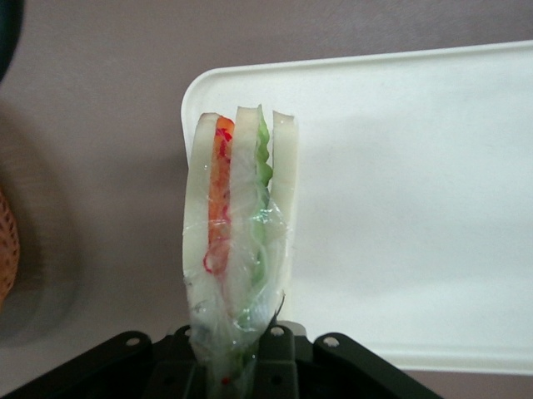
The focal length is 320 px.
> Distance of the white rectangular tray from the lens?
266 millimetres
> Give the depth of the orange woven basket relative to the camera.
277 millimetres
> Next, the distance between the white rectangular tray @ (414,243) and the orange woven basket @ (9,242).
344 millimetres
